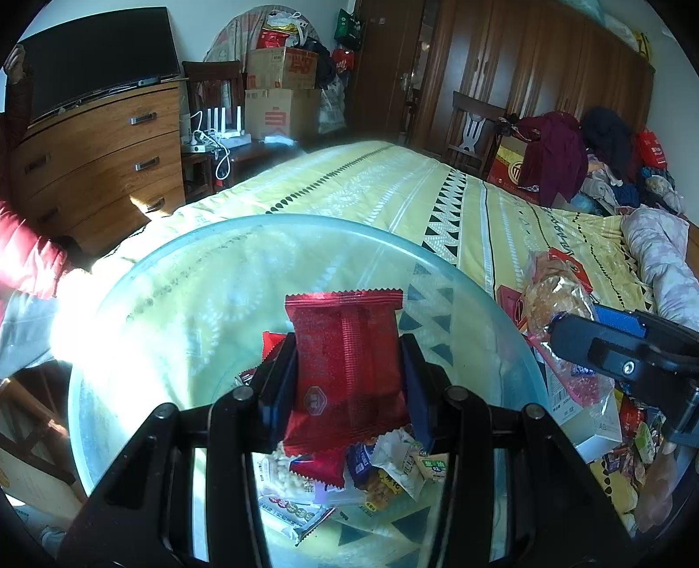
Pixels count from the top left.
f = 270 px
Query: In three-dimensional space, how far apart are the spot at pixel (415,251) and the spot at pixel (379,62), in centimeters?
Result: 248.3 cm
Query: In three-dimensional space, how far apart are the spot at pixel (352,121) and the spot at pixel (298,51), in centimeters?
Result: 123.6 cm
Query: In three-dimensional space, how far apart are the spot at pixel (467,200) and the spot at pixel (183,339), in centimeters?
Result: 87.0 cm
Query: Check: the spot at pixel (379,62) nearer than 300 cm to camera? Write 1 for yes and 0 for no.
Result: 1
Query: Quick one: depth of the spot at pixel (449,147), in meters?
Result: 1.689 m
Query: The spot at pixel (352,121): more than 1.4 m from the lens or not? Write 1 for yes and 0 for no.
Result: 1
